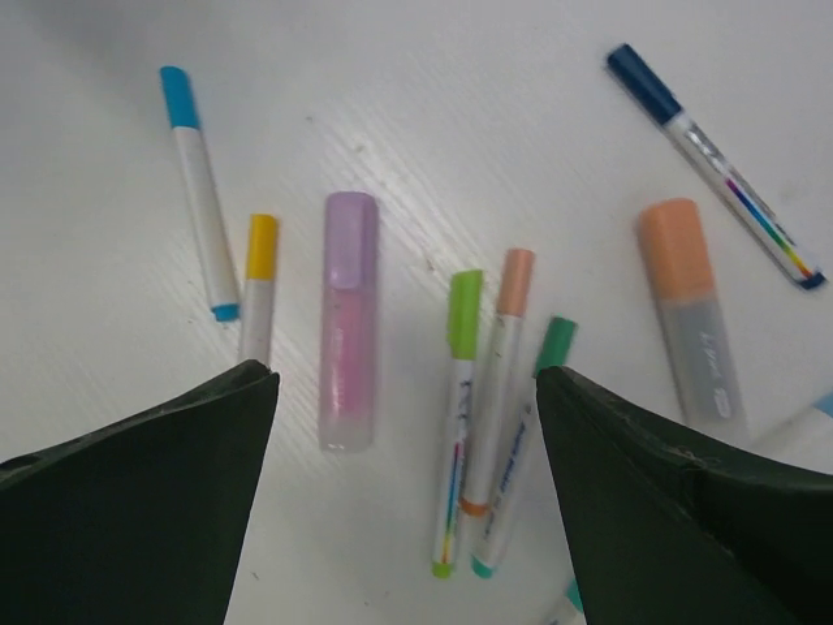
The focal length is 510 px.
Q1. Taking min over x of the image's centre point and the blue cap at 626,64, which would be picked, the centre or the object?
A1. the centre

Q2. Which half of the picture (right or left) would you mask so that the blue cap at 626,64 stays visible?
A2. left

